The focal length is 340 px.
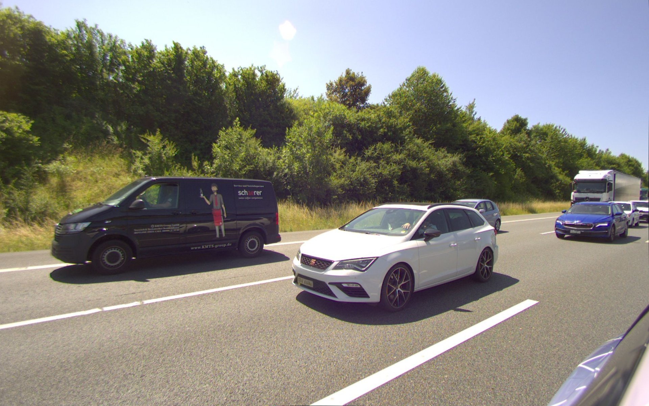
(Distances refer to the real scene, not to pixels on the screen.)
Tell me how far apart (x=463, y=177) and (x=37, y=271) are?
3192 cm

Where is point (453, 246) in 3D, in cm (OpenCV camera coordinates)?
(214, 73, 540)

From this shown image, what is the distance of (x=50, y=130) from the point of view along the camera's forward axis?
17679 mm

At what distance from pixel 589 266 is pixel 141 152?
19.3 metres

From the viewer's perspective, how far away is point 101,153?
1825 centimetres

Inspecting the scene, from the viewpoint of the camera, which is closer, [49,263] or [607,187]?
[49,263]

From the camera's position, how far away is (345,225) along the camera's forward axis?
6025 mm

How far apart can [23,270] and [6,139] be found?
1079cm

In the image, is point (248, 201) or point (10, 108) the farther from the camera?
point (10, 108)

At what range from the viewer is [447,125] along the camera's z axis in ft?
111

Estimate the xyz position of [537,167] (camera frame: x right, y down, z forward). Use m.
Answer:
(32.66, -4.53, 50.43)

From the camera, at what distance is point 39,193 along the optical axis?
506 inches

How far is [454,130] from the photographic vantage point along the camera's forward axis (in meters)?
34.5

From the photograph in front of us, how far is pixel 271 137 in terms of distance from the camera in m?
25.8

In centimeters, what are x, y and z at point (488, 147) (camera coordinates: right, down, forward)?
(1918, -561, 3814)

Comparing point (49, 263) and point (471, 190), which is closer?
point (49, 263)

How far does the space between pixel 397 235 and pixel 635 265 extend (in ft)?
22.5

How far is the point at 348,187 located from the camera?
22628mm

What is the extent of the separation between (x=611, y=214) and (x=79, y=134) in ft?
82.8

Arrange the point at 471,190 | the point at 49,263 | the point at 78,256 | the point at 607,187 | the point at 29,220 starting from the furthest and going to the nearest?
the point at 471,190
the point at 607,187
the point at 29,220
the point at 49,263
the point at 78,256

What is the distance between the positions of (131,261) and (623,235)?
18512 mm

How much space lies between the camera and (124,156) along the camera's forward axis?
736 inches

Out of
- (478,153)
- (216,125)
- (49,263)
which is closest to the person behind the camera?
(49,263)
